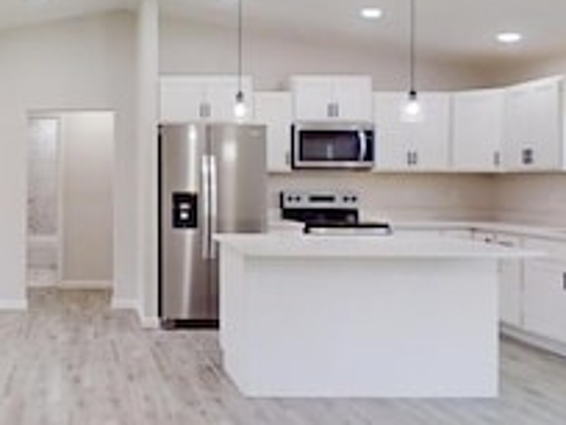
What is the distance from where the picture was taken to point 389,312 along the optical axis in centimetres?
502

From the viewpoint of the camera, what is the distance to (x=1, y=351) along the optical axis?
18.0 ft

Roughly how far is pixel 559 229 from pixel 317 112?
7.11ft

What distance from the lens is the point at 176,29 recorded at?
24.7ft

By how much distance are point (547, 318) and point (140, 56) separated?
398 cm

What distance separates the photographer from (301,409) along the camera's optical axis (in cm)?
460

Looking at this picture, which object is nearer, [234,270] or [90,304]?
[234,270]

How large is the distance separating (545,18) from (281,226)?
2724mm

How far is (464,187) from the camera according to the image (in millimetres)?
8178

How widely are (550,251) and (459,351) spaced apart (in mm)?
1656

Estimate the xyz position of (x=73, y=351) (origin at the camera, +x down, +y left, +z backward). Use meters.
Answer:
(1.07, 1.62, -5.66)

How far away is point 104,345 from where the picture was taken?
19.4 ft

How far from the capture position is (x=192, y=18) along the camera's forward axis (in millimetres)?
7480

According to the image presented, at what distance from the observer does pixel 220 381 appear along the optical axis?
509 cm

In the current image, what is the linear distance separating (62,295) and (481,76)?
16.2ft

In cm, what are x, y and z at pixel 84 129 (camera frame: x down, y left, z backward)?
(-103, 248, -906)

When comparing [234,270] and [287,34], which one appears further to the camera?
[287,34]

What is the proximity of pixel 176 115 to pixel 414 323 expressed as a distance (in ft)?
9.96

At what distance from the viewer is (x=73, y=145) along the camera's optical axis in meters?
9.05

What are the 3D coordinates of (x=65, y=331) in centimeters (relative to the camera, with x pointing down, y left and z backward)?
(104, 190, -635)
